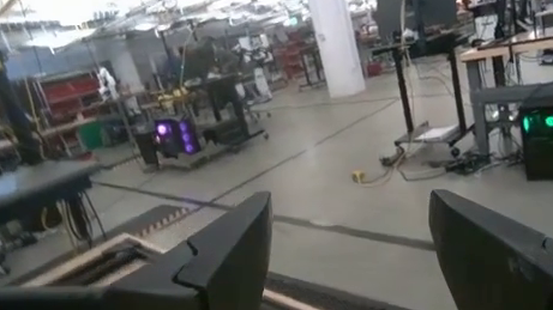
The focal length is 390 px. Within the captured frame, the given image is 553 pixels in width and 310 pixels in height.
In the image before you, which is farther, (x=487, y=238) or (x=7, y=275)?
(x=7, y=275)

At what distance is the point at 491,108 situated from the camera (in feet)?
9.501

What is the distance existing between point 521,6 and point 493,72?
0.626m

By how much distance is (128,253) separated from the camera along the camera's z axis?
2.723 ft

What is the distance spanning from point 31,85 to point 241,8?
3000 mm

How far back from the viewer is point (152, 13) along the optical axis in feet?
18.523

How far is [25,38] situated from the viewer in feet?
16.674

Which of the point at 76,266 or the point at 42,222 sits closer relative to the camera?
the point at 76,266

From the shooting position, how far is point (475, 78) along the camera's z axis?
8.821 feet

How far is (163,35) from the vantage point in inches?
218.43

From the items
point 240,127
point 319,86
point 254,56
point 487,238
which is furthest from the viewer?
point 319,86

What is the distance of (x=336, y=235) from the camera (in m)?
2.500

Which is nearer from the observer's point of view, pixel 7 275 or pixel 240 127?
pixel 7 275

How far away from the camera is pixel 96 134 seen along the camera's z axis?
574.5cm

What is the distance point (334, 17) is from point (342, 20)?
13.2 cm

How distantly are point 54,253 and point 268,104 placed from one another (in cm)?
367.4

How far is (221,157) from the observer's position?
5152mm

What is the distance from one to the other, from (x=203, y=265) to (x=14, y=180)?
4.581 feet

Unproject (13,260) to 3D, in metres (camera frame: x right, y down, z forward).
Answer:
(-2.073, 0.832, 3.307)

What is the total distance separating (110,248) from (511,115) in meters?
2.852

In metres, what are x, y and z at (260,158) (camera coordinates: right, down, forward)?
(-0.172, 0.038, 4.613)

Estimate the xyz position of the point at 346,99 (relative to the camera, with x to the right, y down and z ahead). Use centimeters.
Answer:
(111.3, -87.9, 609.6)

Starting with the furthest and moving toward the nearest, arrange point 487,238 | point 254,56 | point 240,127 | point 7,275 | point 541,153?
1. point 254,56
2. point 240,127
3. point 7,275
4. point 541,153
5. point 487,238
